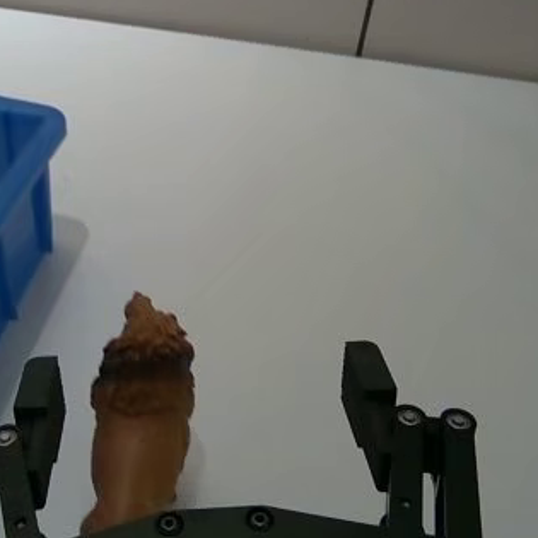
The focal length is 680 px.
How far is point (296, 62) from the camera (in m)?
0.524
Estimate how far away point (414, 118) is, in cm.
47.0
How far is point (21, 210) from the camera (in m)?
0.290
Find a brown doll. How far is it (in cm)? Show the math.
Pixel: (142, 388)
Endpoints: (96, 413), (188, 420)
Span in the image = sqrt((188 - 96)^2 + (420 - 413)^2) = 92 px
Real span ≈ 2.9 cm
Distance from the camera = focal length * real span / span in the image = 680 * 2.9 / 92 = 21.4 cm
